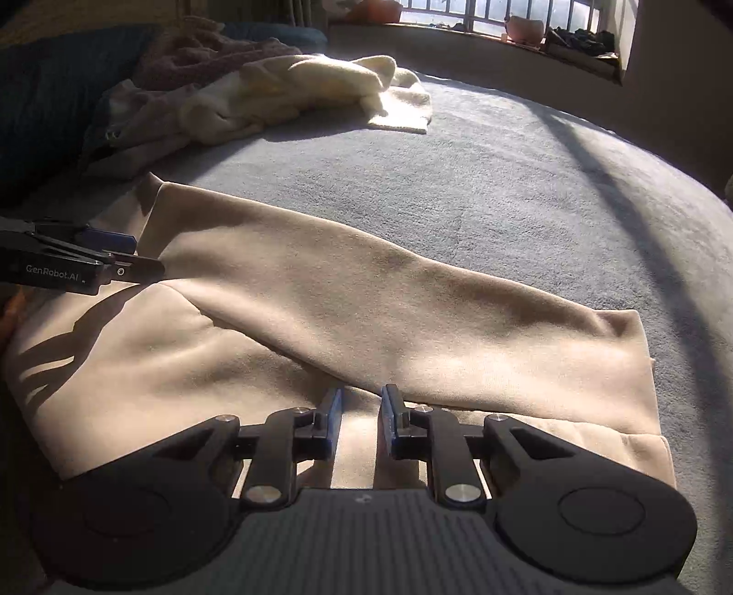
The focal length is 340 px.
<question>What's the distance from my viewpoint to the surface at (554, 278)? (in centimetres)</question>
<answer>It's 23.9 centimetres away.</answer>
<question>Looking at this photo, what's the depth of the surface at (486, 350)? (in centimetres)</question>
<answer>I'd estimate 15.7 centimetres.</answer>
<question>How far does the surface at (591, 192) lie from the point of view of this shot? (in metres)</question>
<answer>Looks like 0.349 metres.</answer>
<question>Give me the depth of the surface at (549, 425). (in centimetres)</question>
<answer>12.3 centimetres from the camera.</answer>
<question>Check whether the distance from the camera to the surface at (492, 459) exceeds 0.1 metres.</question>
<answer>No</answer>
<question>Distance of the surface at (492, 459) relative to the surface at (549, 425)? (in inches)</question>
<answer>It comes to 2.5 inches.</answer>
